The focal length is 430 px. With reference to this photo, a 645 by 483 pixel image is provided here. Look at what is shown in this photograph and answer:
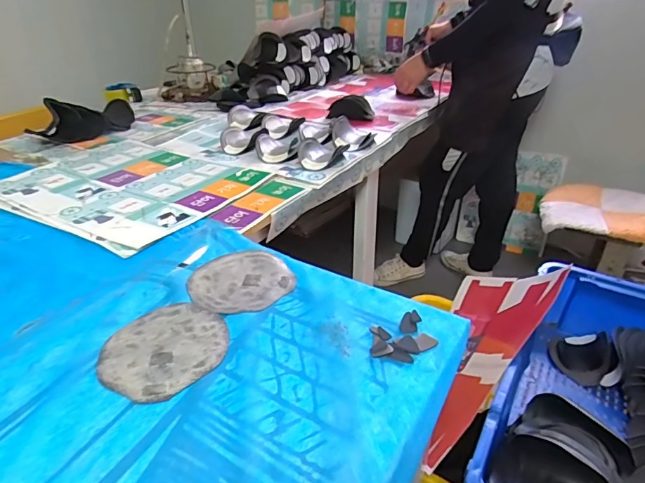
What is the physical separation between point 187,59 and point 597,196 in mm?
1845

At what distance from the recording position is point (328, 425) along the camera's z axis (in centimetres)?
44.0

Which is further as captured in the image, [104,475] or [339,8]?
[339,8]

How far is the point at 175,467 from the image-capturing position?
40.7 centimetres

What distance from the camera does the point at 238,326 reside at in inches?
22.48

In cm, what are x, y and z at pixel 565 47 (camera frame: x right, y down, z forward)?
(86.0, -68.6, 153.3)

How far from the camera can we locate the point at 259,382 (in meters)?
0.490

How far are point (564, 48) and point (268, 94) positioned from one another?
3.634 ft

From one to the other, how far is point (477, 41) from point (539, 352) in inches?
40.43

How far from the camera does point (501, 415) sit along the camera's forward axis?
704mm

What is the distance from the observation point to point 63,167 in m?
1.130

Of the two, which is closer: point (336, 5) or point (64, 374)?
point (64, 374)

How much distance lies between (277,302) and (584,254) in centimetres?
203.3

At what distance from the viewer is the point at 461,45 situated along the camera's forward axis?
1531mm

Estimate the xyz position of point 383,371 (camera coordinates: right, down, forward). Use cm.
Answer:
(7.0, 15.0, 49.9)

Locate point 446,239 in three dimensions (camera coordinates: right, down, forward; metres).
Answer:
(0.705, -0.010, 2.468)

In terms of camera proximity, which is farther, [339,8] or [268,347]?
[339,8]

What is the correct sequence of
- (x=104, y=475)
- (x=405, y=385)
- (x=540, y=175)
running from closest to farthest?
(x=104, y=475)
(x=405, y=385)
(x=540, y=175)

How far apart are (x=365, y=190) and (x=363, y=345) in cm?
83.7

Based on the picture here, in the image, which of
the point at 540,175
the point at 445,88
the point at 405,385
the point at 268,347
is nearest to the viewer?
the point at 405,385

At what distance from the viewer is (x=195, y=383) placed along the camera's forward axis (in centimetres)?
49.2

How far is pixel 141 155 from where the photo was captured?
1208 millimetres

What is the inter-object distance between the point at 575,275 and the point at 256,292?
32.37 inches
